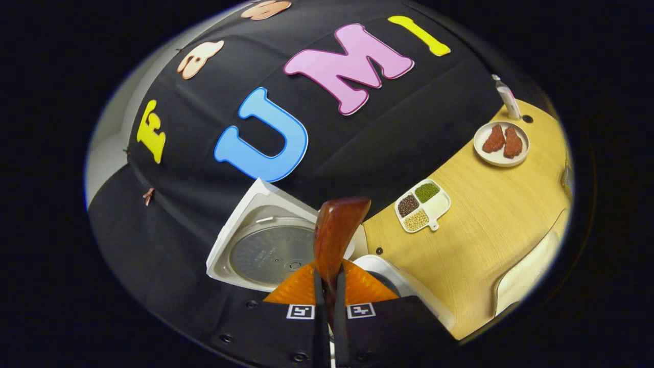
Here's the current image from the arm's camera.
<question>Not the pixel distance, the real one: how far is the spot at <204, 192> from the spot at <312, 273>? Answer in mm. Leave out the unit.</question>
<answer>618</answer>
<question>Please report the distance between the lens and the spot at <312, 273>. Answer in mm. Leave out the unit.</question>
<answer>112</answer>
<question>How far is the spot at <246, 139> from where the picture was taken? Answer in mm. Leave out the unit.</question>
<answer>487</answer>
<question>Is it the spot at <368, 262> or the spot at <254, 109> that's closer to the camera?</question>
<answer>spot at <368, 262></answer>
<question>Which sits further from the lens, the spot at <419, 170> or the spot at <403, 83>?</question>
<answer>spot at <419, 170></answer>
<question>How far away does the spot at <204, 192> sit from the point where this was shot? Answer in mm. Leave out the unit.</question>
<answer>508</answer>
